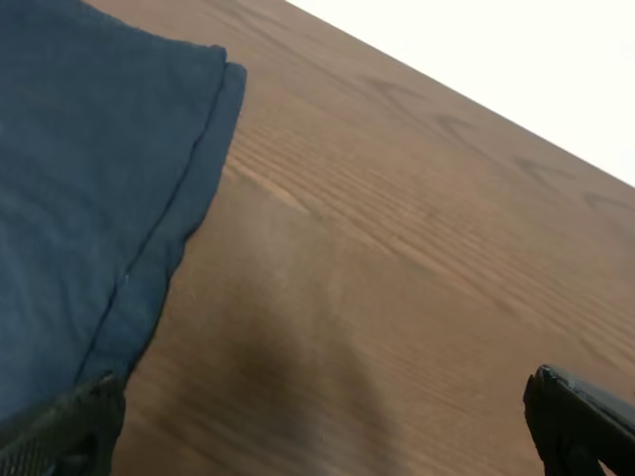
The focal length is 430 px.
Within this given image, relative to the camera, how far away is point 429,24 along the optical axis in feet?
1.750

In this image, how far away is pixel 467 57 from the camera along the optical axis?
546mm

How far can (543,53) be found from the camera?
518mm

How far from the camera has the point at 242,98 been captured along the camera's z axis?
0.379 m

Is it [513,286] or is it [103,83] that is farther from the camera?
[513,286]

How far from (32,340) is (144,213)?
0.092m

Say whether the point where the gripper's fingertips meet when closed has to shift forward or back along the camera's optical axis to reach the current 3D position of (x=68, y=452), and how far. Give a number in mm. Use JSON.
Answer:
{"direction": "back", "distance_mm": 17}

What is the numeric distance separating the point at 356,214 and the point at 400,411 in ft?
0.502

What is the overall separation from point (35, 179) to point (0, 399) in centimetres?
12.5

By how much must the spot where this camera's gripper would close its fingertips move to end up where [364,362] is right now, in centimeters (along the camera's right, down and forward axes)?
(2.7, 4.2, 16.3)

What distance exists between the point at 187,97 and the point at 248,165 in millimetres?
75

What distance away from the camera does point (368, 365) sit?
0.258m

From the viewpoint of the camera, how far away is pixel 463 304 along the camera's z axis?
321mm

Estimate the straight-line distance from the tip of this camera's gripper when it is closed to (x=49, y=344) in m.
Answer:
0.151

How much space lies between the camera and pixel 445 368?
0.278 metres

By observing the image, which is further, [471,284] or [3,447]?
[471,284]

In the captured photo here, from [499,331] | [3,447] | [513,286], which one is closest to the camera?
[3,447]

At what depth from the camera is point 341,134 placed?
407 mm

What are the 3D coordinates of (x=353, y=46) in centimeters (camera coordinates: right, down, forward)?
(4.6, -24.2, 54.3)

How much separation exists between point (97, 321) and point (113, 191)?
89 millimetres

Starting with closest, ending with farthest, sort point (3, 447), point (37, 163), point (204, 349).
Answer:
point (3, 447) → point (204, 349) → point (37, 163)

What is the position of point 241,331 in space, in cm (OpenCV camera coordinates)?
(-4.3, 5.3, 24.3)

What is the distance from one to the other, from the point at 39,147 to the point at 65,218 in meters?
0.061

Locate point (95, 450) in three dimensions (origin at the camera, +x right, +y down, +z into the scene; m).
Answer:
(-0.044, 0.042, 0.086)

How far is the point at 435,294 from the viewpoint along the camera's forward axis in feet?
1.041

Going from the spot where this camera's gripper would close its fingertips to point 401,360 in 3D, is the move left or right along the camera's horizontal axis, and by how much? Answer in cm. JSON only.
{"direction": "right", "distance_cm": 5.2}

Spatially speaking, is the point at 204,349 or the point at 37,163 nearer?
the point at 204,349
